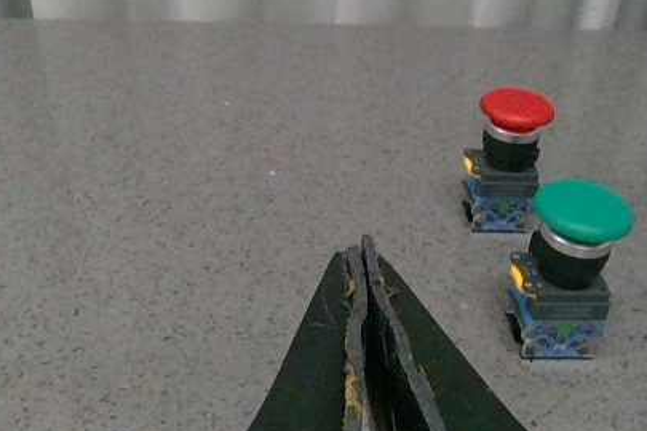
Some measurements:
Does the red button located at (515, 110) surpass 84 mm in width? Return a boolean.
False
